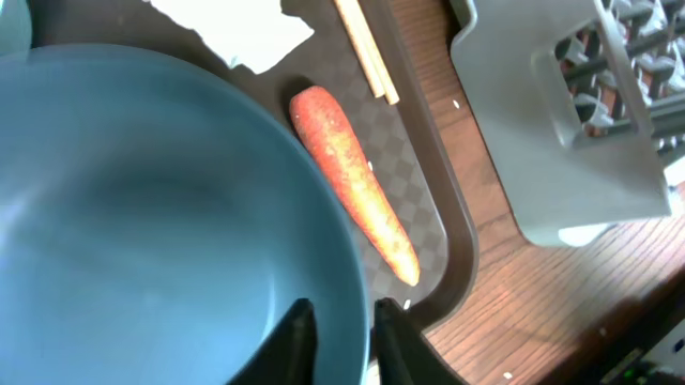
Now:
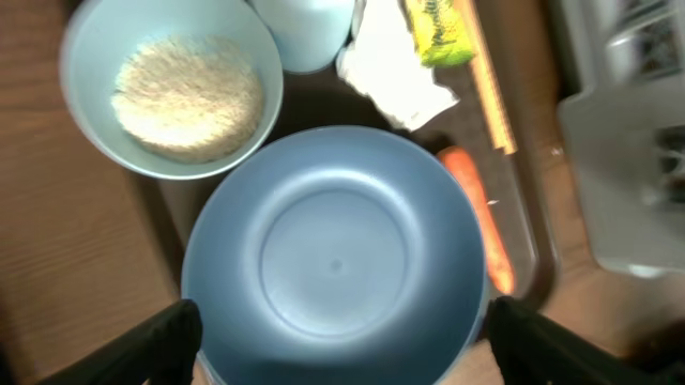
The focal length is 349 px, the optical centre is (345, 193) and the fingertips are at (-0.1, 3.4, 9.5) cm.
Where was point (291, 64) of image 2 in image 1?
out of view
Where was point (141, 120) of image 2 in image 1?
out of view
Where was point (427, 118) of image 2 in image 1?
[277, 57]
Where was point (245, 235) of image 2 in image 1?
out of view
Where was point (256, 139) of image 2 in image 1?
out of view
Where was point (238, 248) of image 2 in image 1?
out of view
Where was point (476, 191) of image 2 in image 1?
[349, 141]
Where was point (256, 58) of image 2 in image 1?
out of view
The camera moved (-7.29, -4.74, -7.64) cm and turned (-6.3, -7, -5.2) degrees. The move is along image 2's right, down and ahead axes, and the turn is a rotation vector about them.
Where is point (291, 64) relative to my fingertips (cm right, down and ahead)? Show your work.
Match in image 1: out of view, so can't triangulate
Depth: about 24.9 cm
Right of the camera = (x - centre x) * depth / focal length = (291 - 345) * 24.9 / 349 = -3.9 cm
Down from the camera = (y - centre y) * depth / focal length = (64 - 193) * 24.9 / 349 = -9.2 cm
Offset = (right, down, depth) - fingertips = (-3.9, -9.2, 24.9) - (-0.1, 3.4, 9.5) = (-3.8, -12.6, 15.4) cm
Between the fingers? no
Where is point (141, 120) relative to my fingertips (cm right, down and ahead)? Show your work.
Match in image 1: out of view, so can't triangulate
Depth: about 22.5 cm
Right of the camera = (x - centre x) * depth / focal length = (141 - 345) * 22.5 / 349 = -13.2 cm
Down from the camera = (y - centre y) * depth / focal length = (120 - 193) * 22.5 / 349 = -4.7 cm
Offset = (right, down, depth) - fingertips = (-13.2, -4.7, 22.5) - (-0.1, 3.4, 9.5) = (-13.1, -8.1, 13.0) cm
Between the fingers? no
